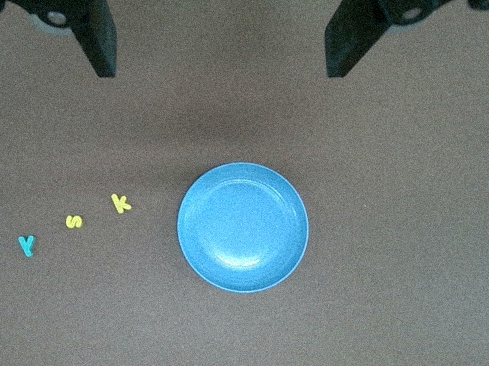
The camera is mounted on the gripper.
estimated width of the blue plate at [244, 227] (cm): 19.8
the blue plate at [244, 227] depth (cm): 55.3
